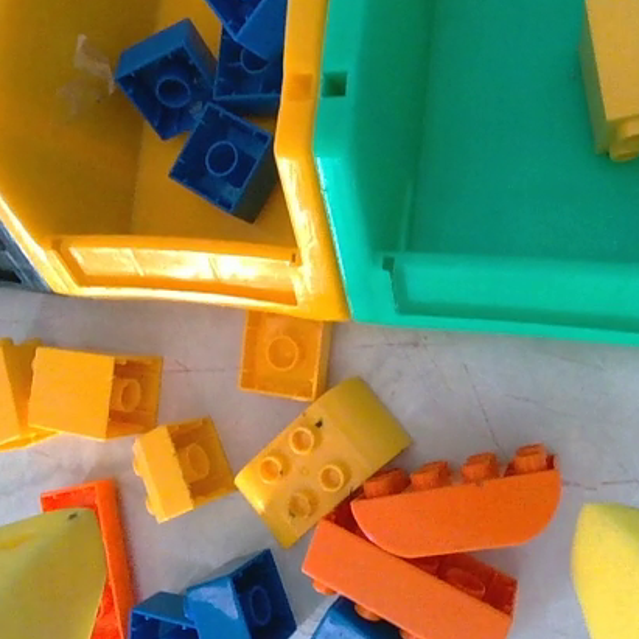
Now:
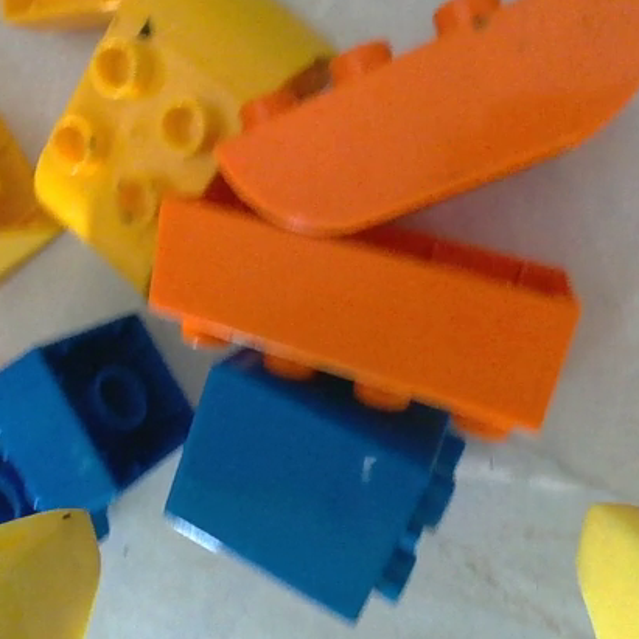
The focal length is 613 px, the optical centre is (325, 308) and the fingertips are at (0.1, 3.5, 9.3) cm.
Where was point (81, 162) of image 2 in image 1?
[274, 479]
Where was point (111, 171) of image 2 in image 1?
[287, 487]
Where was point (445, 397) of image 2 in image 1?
out of view
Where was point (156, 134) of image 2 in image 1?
[317, 477]
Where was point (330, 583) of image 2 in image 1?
out of view
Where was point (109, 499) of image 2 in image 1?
out of view
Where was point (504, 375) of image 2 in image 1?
out of view
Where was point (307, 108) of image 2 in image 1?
[398, 499]
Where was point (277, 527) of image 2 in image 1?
out of view
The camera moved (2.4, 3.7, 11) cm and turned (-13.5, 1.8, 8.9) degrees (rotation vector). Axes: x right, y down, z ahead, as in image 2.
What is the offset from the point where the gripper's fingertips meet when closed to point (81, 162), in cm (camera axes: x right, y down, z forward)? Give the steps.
In image 1: (274, 479)
Lens distortion: small
Corrected for the turn = (274, 479) rotated by (13.5, -1.8, -8.9) degrees = (272, 338)
Shift in x = 272 - 81 = 191 px
Pixels from centre = 272 - 325 = -53 px
Depth = (focal length × move right - pixels from centre × move ahead) / shift = (613 × 2.4 - (-53) × 11) / 191 = (1471.2 - (-583)) / 191 = 2054.2 / 191 = 10.8 cm
Right of the camera = (x - centre x) × depth / focal length = (81 - 325) × 10.8 / 613 = -4.3 cm
Down from the camera = (y - centre y) × depth / focal length = (162 - 308) × 10.8 / 613 = -2.6 cm
Offset = (right, down, depth) - fingertips = (-4.3, -2.6, 10.8) - (0.1, 3.5, 9.3) = (-4.4, -6.1, 1.5) cm
Between the fingers? no
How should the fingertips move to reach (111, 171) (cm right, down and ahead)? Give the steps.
In image 1: (287, 487)
Lens distortion: small
Corrected for the turn = (287, 487) rotated by (13.5, -1.8, -8.9) degrees = (286, 343)
Shift in x = 286 - 111 = 175 px
Pixels from centre = 286 - 325 = -39 px
Depth = (focal length × move right - pixels from centre × move ahead) / shift = (613 × 2.4 - (-39) × 11) / 175 = (1471.2 - (-429)) / 175 = 1900.2 / 175 = 10.9 cm
Right of the camera = (x - centre x) × depth / focal length = (111 - 325) × 10.9 / 613 = -3.8 cm
Down from the camera = (y - centre y) × depth / focal length = (171 - 308) × 10.9 / 613 = -2.4 cm
Offset = (right, down, depth) - fingertips = (-3.8, -2.4, 10.9) - (0.1, 3.5, 9.3) = (-3.9, -5.9, 1.6) cm
Between the fingers? no
